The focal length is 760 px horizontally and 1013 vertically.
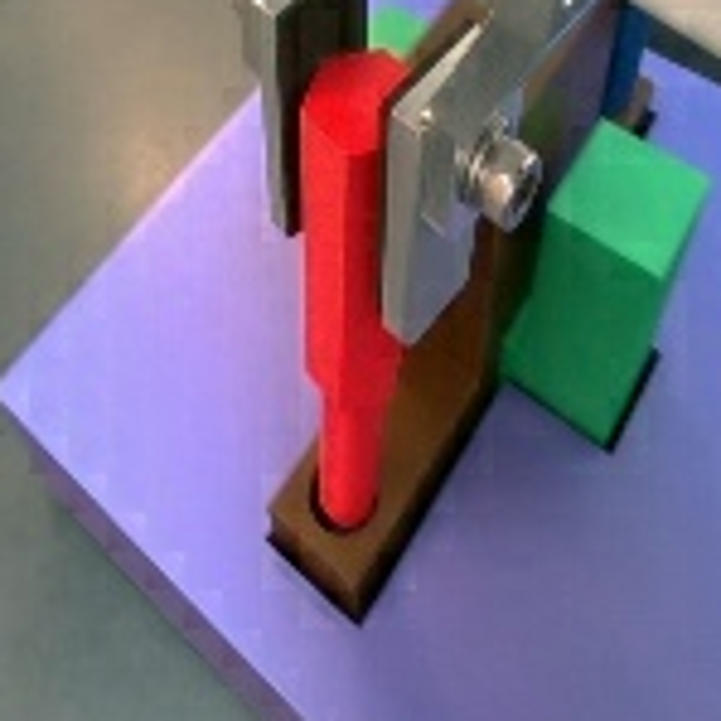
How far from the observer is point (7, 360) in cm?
30.7

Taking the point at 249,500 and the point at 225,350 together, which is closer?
the point at 249,500

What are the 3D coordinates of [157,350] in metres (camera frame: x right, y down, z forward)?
(-0.065, -0.002, 0.240)

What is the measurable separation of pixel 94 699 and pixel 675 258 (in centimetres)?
20.3

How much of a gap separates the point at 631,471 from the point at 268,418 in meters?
0.106

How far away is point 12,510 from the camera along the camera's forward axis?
0.277 m

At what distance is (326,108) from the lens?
0.449 ft

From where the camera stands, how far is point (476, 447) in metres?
0.222

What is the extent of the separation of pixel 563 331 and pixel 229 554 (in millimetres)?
102

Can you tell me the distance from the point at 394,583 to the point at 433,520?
0.018 m

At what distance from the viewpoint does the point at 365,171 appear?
135mm

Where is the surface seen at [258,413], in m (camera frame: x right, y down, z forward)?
(-0.031, 0.012, 0.229)

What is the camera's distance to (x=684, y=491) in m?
0.214

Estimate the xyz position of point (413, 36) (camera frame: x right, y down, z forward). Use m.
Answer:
(0.015, -0.068, 0.214)

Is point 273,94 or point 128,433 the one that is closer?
point 273,94

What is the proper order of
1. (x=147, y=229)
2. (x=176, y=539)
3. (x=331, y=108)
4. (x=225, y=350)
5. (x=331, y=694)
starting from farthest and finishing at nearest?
1. (x=147, y=229)
2. (x=225, y=350)
3. (x=176, y=539)
4. (x=331, y=694)
5. (x=331, y=108)

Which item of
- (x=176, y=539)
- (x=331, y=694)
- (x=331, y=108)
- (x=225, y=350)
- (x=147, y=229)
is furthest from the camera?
(x=147, y=229)

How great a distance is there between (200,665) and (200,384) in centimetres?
7.3

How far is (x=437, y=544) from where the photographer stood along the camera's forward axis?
20.9cm

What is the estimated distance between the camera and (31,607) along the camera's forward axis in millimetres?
260

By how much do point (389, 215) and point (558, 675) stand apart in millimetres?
108

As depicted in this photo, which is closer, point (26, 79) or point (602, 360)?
point (602, 360)

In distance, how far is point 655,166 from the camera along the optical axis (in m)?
0.194
